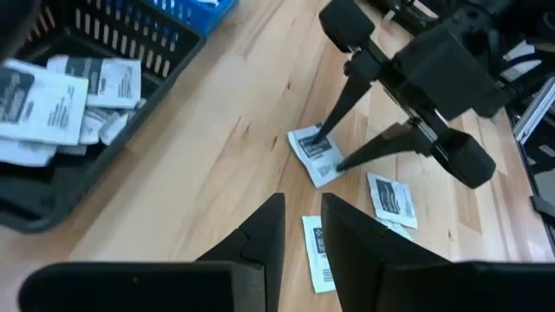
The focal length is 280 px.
Q1. How far does the hand need to go straight ahead to be even with the black bin at pixel <99, 29>?
A1. 127 mm.

Q2. What direction, left or right, puts the gripper in line with the black bin at pixel <99, 29>?
A2. Left.

Q3. Where does the small white packet at pixel <321, 156> sit, left or right, with respect to the gripper?
A3. Right.

Q4. I'm teleoperating. How do I nudge the gripper in its own frame to get to the blue bin at pixel <201, 16>?
A4. 70 mm to the left, 85 mm up, 142 mm forward.

Q5. Tell me how much farther the gripper must advance to line up with the small white packet at pixel <321, 156>.
A5. 155 mm.

